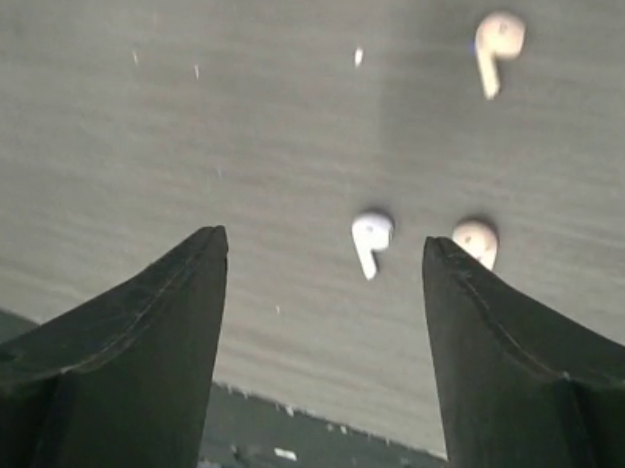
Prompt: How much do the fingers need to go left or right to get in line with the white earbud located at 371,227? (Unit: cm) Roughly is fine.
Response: Right by 2 cm

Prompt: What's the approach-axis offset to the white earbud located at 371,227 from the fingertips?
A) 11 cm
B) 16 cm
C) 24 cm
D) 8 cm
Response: D) 8 cm

